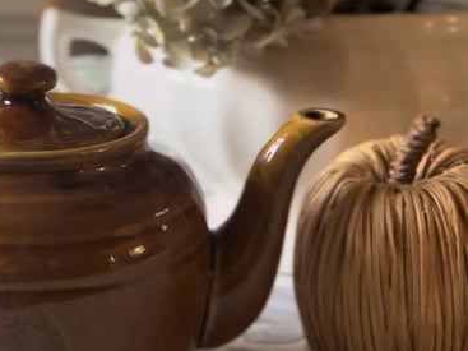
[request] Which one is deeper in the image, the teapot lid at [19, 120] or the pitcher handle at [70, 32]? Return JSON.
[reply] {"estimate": "pitcher handle"}
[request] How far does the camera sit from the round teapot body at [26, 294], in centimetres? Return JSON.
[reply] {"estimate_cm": 63.6}
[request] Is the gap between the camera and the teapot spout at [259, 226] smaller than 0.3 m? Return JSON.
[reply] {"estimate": false}
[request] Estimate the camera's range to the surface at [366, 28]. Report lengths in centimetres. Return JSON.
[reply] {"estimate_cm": 81.7}
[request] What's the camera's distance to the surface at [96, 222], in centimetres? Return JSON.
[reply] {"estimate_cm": 64.4}
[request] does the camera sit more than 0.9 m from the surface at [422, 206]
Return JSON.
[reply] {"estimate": false}
